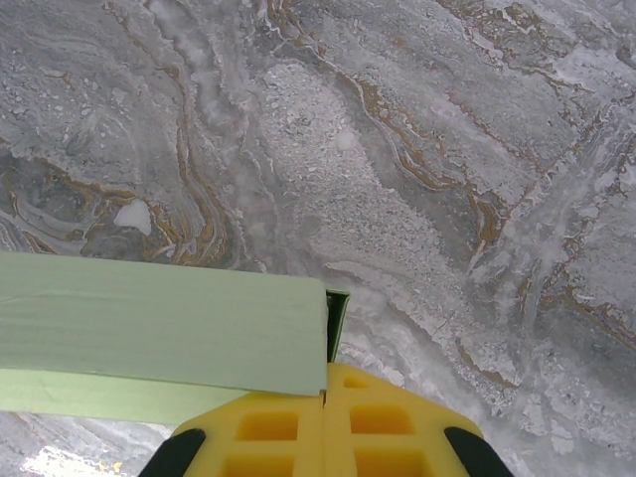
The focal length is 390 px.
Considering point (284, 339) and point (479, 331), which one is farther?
point (479, 331)

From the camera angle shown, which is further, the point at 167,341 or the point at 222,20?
the point at 222,20

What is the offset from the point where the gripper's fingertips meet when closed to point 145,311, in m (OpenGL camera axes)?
(-0.046, 0.017, -0.006)

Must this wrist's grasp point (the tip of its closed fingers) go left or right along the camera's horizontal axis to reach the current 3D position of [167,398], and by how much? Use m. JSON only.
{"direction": "left", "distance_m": 0.038}

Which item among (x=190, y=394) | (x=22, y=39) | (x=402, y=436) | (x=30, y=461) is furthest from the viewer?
(x=22, y=39)

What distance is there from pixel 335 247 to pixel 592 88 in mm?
190

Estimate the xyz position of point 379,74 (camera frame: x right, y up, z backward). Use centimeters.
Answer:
(3.7, 10.1, -23.6)

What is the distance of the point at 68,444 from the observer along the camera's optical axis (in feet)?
0.631

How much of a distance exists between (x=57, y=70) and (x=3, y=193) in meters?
0.080

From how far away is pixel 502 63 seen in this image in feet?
0.790

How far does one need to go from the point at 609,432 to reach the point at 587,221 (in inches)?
4.47

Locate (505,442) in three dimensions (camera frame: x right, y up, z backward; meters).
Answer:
(0.096, -0.105, -0.198)

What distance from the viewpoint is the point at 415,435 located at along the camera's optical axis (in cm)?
6.2

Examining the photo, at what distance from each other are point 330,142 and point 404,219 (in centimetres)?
6.2

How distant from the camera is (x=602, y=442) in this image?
0.200m

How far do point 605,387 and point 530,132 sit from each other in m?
0.148

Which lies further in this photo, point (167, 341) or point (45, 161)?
point (45, 161)

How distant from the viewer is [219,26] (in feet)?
0.786

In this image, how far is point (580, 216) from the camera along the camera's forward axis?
22.3 centimetres

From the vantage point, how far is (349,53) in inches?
9.40

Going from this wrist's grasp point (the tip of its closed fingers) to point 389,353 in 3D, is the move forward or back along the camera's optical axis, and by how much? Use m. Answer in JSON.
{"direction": "forward", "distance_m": 0.112}

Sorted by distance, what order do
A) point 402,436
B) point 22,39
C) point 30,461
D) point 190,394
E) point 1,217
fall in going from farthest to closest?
1. point 22,39
2. point 1,217
3. point 30,461
4. point 190,394
5. point 402,436

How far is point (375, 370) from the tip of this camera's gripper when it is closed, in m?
0.119

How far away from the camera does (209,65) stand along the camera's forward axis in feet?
0.768

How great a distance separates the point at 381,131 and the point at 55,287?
0.599 feet

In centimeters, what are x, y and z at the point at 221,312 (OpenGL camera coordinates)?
(-2.6, -1.9, -10.1)

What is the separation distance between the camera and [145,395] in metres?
0.093
